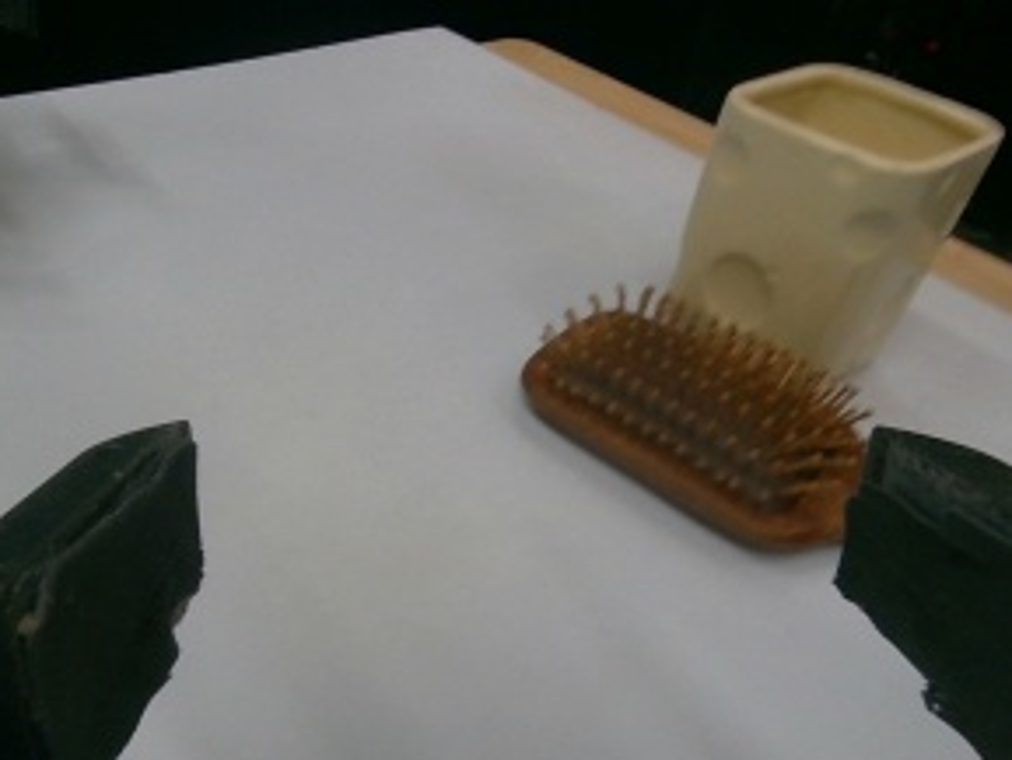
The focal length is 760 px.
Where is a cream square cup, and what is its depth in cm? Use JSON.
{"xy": [849, 159], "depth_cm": 25.5}
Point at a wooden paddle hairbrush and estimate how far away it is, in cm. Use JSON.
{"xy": [688, 401], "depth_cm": 27.8}
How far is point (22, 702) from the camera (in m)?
0.061
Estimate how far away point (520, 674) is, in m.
0.229
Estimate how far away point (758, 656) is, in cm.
23.7
